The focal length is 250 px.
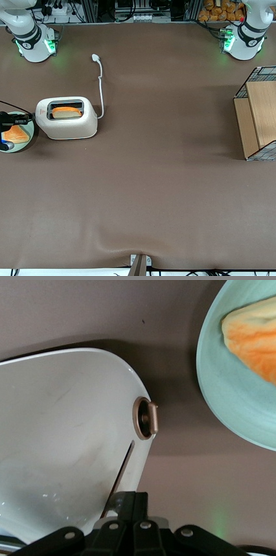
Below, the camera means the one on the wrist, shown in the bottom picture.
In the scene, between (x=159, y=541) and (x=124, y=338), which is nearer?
(x=159, y=541)

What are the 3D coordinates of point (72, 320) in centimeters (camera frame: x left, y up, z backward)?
(6.0, 9.0, -23.1)

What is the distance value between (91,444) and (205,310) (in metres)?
0.13

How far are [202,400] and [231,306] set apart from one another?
9.9 centimetres

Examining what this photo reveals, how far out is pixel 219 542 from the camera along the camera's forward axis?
9.4cm

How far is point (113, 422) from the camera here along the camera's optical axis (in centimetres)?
19.3

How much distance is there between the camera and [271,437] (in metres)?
0.23

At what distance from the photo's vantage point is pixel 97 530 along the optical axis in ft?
0.36

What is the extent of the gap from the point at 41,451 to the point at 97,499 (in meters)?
0.05

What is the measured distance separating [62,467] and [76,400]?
52 millimetres

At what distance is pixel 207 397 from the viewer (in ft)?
0.71

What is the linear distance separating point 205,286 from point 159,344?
6.1 centimetres

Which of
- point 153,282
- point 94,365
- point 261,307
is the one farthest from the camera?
point 94,365

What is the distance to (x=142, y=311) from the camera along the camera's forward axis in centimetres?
20.7

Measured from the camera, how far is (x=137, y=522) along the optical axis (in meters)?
0.11

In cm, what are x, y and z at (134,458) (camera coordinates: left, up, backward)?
(0.2, -3.4, -21.4)

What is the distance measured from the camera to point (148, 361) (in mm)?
239

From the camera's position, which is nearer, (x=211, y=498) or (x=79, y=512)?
(x=79, y=512)

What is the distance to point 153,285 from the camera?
0.625 ft

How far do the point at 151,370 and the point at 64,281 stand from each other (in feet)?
0.35

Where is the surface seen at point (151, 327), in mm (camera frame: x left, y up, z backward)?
(-12, 79, -214)

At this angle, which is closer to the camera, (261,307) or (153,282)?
(261,307)

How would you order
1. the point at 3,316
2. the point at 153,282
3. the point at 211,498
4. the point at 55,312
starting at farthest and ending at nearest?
the point at 211,498 > the point at 3,316 > the point at 55,312 > the point at 153,282
